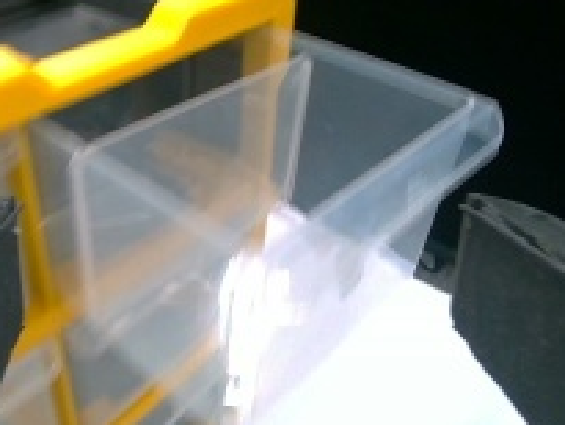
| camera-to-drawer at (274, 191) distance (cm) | 26.9 |
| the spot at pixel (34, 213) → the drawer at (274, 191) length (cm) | 11.3 |
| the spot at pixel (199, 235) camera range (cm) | 14.3 |
